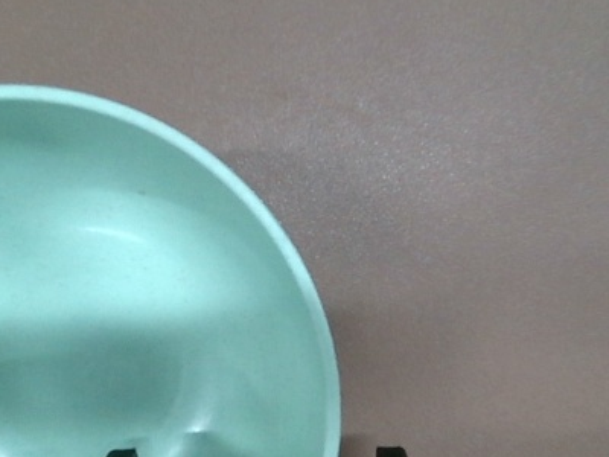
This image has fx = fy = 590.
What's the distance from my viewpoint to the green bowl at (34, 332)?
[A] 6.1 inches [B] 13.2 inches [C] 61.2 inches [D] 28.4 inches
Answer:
[A]
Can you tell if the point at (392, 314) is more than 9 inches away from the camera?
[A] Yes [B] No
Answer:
[B]
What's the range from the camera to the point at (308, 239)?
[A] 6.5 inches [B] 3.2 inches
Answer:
[A]
